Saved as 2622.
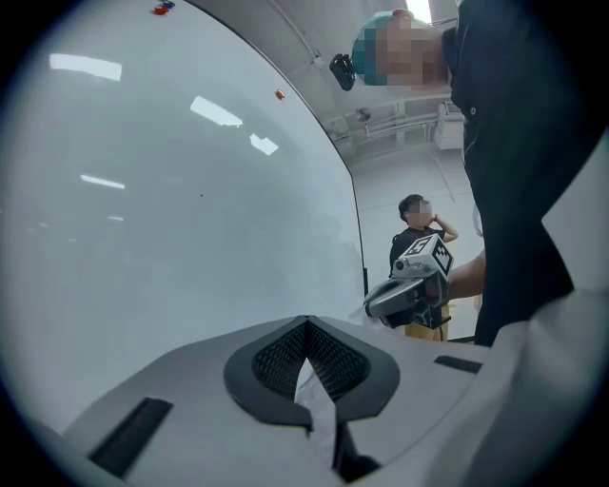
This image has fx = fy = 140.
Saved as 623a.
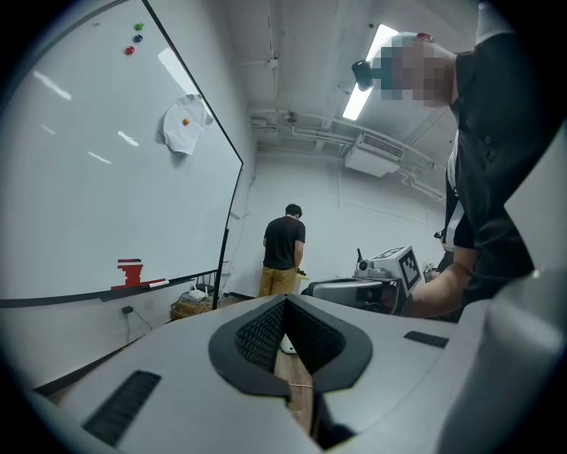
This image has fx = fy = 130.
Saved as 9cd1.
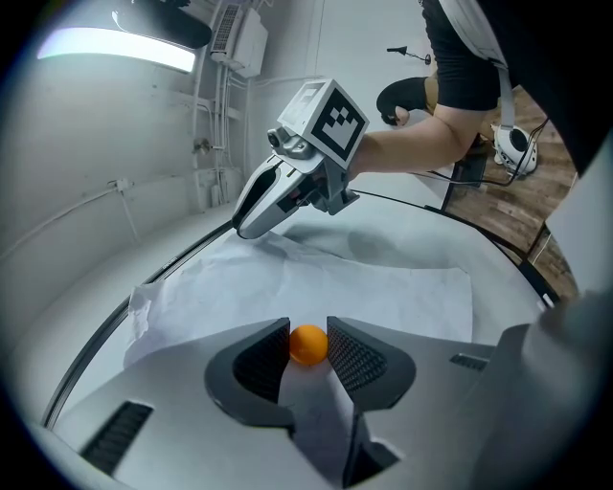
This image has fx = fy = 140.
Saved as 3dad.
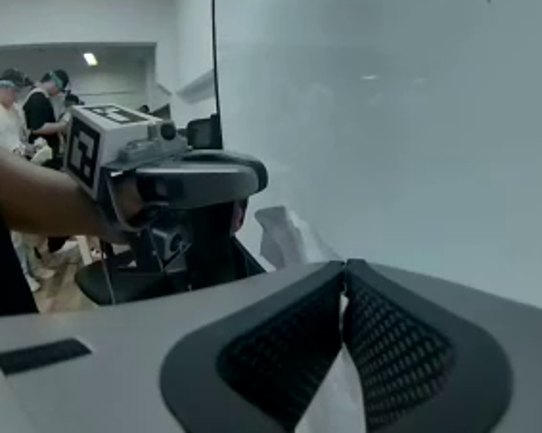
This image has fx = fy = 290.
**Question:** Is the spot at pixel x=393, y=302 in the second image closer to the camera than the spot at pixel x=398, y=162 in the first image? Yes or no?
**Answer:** Yes

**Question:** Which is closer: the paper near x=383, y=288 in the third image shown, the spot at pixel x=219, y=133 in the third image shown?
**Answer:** paper near x=383, y=288 in the third image shown

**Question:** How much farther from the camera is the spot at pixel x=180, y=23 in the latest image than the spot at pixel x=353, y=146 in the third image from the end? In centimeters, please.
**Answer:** 51

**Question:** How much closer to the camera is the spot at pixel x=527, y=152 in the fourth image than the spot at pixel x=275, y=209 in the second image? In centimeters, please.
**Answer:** 241

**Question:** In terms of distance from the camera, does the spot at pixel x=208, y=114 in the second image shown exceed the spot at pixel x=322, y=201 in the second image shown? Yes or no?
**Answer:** No

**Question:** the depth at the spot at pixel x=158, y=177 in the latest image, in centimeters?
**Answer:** 24

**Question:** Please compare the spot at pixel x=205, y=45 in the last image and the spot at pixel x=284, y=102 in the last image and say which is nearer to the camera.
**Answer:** spot at pixel x=284, y=102 in the last image

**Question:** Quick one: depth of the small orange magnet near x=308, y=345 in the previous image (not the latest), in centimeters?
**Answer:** 10

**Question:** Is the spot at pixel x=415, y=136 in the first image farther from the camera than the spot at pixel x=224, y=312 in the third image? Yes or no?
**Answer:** Yes

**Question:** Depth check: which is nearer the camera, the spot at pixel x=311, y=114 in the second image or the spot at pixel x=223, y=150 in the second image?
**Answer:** spot at pixel x=223, y=150 in the second image

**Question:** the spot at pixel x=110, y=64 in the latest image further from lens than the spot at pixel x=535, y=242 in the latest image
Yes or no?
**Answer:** Yes

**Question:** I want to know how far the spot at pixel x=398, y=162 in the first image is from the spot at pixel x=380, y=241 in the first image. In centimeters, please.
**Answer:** 142

